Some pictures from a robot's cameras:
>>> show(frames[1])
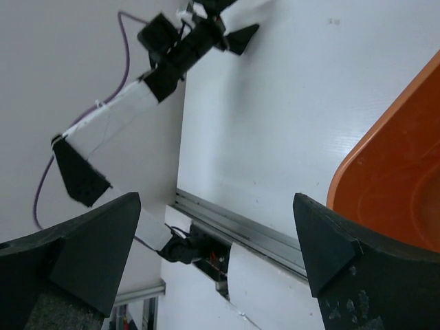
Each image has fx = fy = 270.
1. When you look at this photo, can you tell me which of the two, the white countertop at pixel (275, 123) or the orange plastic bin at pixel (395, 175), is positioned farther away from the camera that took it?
the white countertop
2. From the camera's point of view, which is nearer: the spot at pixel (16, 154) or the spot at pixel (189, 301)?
the spot at pixel (16, 154)
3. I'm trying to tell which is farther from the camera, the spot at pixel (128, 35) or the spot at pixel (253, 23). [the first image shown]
the spot at pixel (128, 35)
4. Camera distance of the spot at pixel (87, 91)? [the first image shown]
78.9 cm
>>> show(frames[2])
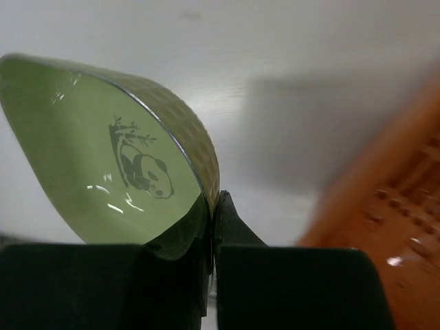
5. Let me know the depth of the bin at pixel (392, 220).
31.8 cm
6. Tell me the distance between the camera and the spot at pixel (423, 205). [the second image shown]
30.4 cm
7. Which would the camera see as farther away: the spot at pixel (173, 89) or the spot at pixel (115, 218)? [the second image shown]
the spot at pixel (173, 89)
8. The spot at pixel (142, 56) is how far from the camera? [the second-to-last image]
86.7 cm
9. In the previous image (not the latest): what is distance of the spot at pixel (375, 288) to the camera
6.7 cm
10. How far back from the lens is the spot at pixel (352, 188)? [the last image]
32.2 cm
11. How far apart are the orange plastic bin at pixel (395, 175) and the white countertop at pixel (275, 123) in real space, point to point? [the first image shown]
29.8 cm
